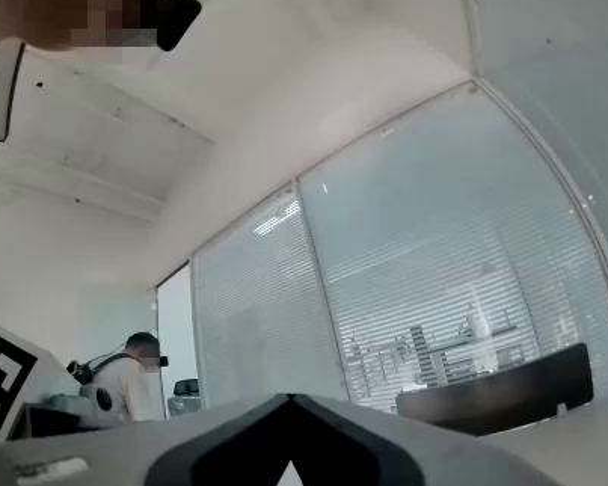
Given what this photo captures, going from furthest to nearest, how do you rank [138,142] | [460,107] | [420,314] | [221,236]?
[138,142] > [221,236] > [460,107] > [420,314]

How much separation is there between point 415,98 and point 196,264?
194.0 centimetres

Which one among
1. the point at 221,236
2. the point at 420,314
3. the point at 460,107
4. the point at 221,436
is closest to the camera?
the point at 221,436

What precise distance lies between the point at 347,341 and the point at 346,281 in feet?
0.94

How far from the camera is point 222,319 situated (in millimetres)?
1466

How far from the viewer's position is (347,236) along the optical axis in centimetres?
113.2

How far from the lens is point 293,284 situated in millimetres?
1228

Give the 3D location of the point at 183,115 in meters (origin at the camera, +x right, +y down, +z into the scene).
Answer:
(-1.160, -1.295, 1.982)

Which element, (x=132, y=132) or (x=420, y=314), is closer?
(x=420, y=314)

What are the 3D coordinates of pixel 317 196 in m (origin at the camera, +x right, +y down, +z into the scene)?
(0.078, -0.264, 1.307)

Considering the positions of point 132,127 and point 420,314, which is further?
point 132,127

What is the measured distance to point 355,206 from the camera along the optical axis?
1.16 metres

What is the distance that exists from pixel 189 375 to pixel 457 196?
224.8 centimetres

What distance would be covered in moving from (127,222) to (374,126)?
9.582 feet

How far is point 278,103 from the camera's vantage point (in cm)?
179.8

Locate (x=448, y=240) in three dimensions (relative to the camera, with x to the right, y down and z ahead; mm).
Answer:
(597, -23, 864)

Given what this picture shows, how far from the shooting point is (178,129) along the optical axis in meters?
2.09

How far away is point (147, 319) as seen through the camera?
2066 millimetres

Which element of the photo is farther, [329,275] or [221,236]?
[221,236]

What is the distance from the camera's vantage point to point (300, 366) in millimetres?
1056

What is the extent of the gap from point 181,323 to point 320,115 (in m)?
2.05

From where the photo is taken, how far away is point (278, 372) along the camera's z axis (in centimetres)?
111.3

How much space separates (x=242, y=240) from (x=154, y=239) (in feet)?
5.65
